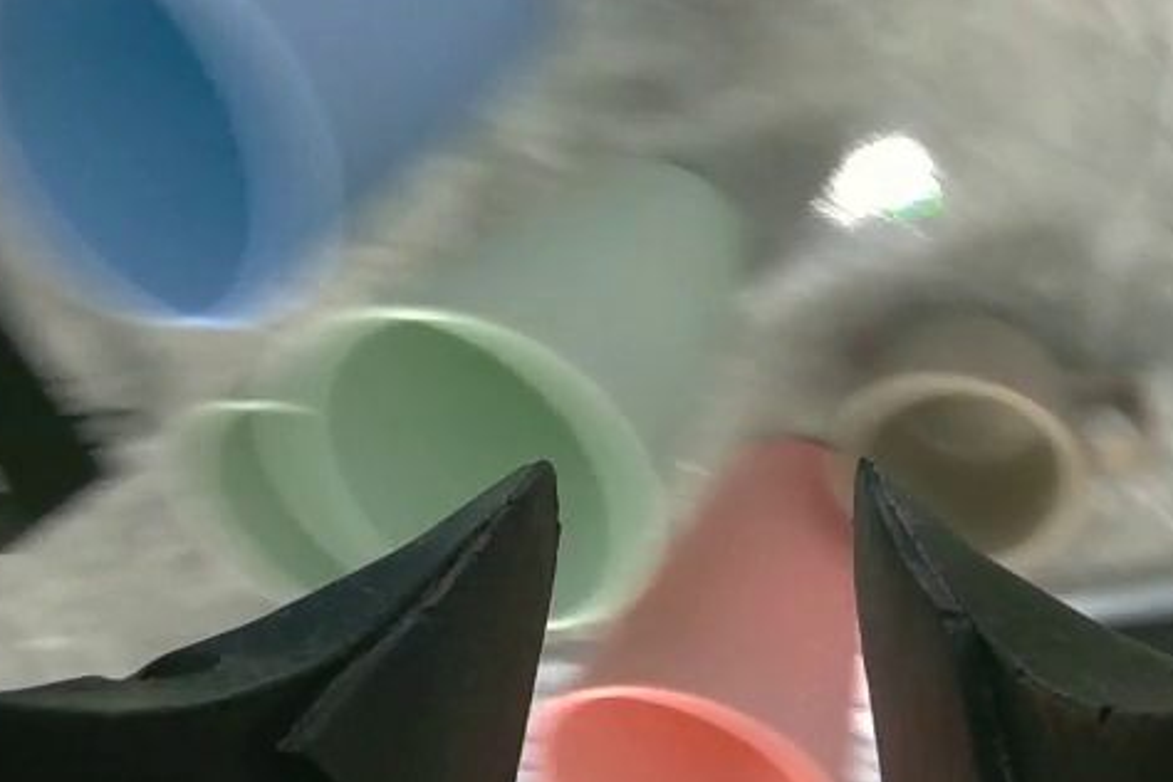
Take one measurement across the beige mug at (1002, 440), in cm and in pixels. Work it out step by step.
Physical size ~ 7.0 cm
Edge pixels: (858, 388), (1095, 474)
Apparent size = sqrt((1095 - 858)**2 + (474 - 388)**2) = 252 px
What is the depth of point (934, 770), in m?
0.086
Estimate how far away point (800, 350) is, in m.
0.320
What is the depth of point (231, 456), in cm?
28.4
